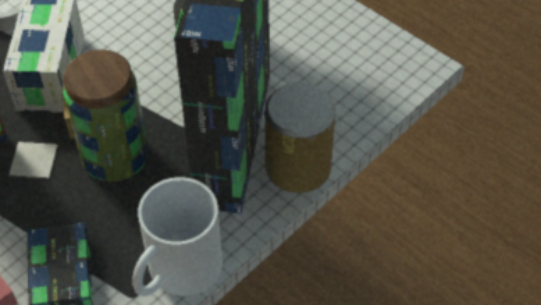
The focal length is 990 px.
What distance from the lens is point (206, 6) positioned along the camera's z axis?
2.960 feet

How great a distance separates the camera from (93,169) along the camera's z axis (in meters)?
1.10

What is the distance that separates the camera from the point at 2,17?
1.25m

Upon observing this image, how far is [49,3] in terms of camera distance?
1.19 m

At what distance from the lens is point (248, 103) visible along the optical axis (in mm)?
1034

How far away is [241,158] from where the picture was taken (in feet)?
3.38

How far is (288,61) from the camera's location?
4.041ft

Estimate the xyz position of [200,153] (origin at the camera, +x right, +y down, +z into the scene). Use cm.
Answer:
(-7.2, 0.1, 101.7)

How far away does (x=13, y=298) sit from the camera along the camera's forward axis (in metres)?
1.02

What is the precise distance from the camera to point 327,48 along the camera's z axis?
1245mm
